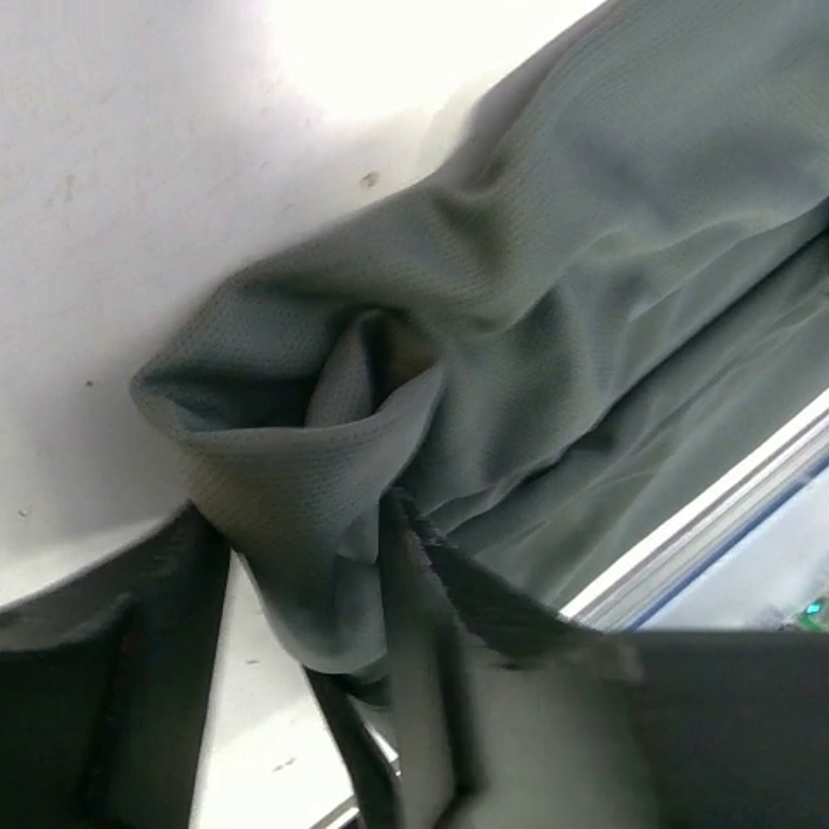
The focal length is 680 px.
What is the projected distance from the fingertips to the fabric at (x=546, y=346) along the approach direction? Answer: 35 millimetres
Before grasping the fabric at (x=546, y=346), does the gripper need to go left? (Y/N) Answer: N
